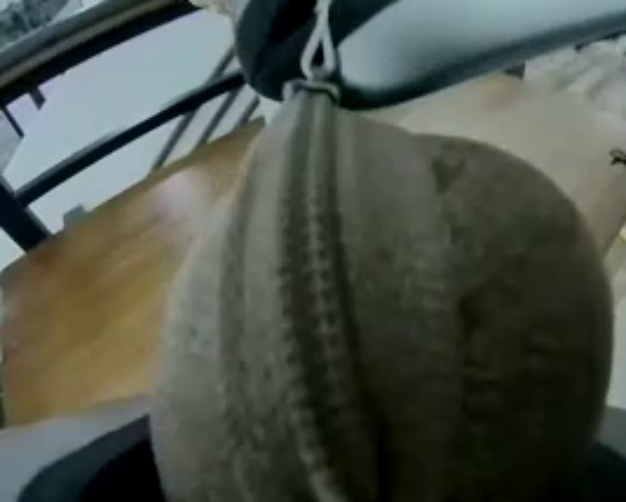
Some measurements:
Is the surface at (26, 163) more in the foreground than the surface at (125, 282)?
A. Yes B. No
B

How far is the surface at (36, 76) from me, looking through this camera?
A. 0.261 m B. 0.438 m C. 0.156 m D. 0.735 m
B

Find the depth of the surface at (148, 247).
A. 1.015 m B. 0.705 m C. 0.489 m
C

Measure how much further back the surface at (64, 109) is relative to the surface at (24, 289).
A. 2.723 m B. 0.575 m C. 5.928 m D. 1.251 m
D

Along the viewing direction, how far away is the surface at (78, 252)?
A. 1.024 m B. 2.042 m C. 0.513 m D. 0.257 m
C

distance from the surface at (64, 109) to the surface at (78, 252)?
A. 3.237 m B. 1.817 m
B

